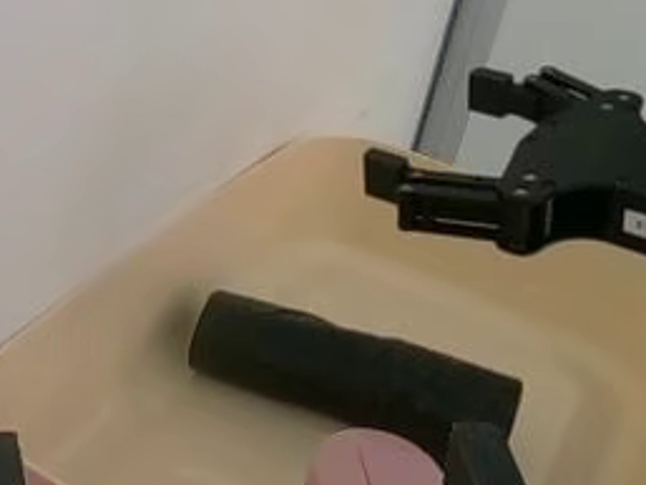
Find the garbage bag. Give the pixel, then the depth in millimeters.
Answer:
(350,365), 502 millimeters

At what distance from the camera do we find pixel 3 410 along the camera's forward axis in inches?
15.02

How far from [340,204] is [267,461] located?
23.7cm

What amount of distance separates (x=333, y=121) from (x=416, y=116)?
25.2 centimetres

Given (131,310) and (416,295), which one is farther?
(416,295)

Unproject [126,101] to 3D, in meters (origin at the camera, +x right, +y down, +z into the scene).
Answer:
(-0.082, -0.058, 0.417)

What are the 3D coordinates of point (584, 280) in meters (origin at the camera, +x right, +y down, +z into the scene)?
(0.162, 0.025, 0.642)

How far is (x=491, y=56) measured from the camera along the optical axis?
92.8 cm

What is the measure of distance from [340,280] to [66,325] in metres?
0.274

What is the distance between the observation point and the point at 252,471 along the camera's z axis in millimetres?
498

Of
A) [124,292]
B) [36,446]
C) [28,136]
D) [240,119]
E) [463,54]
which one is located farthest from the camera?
[463,54]

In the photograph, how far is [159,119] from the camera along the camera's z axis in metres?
0.455

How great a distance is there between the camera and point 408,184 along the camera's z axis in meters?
0.364

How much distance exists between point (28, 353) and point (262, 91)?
0.225 m

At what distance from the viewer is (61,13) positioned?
35.0cm

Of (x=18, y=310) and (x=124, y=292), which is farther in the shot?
(x=124, y=292)

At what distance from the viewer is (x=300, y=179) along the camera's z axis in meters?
0.662

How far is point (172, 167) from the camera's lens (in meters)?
0.484
